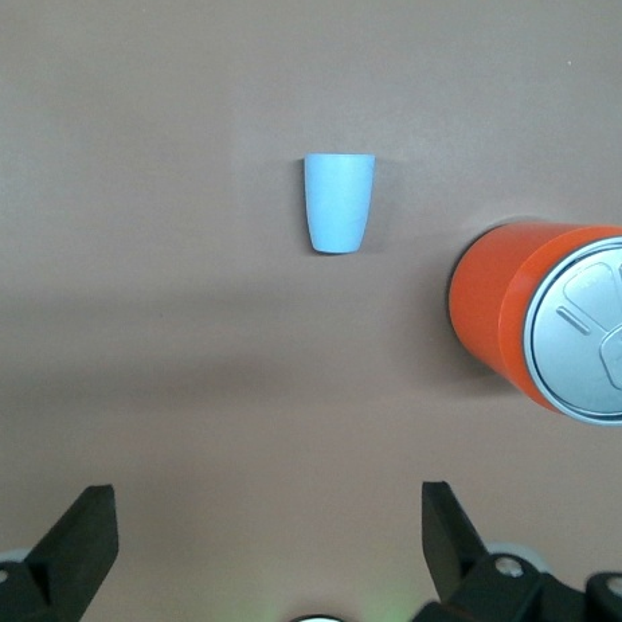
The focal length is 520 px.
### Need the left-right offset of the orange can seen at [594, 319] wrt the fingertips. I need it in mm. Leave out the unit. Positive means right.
258

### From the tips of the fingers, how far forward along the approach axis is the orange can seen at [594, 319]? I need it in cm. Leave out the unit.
27.3

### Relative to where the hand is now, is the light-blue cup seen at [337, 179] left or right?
right

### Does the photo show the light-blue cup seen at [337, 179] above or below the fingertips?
above

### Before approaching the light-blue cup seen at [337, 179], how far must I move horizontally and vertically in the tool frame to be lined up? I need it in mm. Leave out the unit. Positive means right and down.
(50, -142)

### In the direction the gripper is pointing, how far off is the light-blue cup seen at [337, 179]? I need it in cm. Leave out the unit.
39.9

